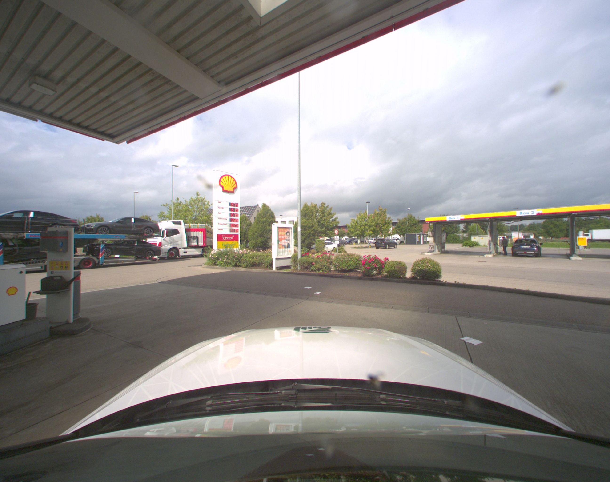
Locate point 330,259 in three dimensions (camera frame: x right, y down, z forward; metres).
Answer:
(0.99, 0.95, 10.95)

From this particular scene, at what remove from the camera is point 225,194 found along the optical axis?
17593 millimetres

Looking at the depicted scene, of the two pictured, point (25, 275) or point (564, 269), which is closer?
point (25, 275)

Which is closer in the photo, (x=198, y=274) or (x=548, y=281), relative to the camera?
(x=548, y=281)

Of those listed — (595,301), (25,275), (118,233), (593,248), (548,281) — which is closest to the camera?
(25,275)

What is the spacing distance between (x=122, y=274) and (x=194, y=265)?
5.41m

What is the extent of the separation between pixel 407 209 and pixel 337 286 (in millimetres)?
50836

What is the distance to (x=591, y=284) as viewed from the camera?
27.0ft

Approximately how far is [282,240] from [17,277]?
10538 mm

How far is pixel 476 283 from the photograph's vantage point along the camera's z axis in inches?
341

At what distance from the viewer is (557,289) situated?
7.63 metres

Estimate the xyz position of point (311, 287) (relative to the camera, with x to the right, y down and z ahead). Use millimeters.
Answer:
(62, 1631, 7984)

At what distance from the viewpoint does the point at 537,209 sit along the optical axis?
56.5ft

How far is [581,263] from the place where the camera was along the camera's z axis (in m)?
14.0

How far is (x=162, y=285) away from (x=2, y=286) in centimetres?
619

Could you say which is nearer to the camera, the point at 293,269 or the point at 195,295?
the point at 195,295

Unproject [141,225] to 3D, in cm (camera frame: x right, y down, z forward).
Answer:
(-1330, -114, 1810)

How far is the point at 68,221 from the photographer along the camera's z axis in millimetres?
14484

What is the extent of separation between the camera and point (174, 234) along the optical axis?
73.7ft

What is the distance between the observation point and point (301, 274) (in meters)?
10.8

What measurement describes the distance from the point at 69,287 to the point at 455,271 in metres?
14.4

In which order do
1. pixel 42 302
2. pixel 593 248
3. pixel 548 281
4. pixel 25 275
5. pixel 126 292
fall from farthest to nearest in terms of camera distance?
pixel 593 248
pixel 548 281
pixel 126 292
pixel 42 302
pixel 25 275

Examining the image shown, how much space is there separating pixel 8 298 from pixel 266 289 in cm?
527
